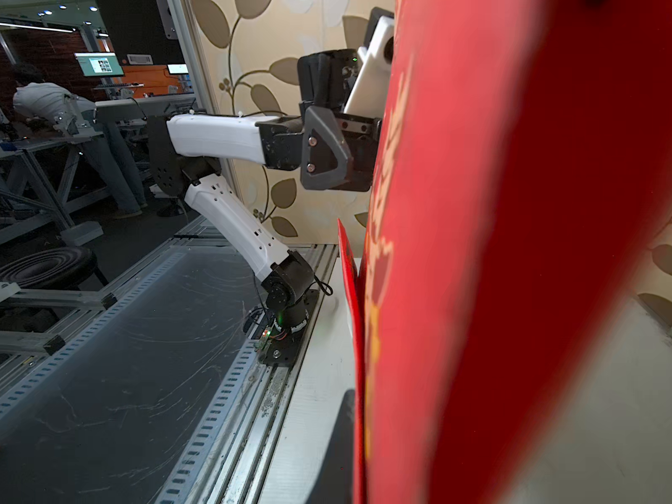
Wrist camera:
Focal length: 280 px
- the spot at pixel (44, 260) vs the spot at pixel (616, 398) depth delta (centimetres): 96.4
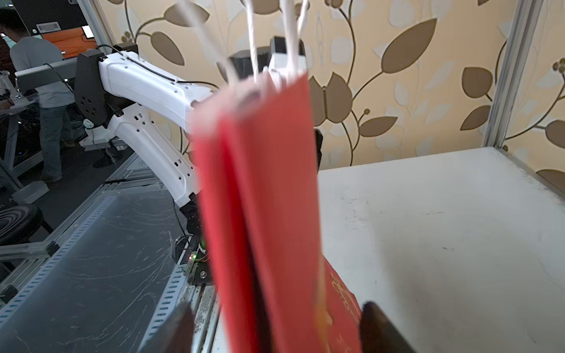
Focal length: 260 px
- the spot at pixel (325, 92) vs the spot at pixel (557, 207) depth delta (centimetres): 21.2
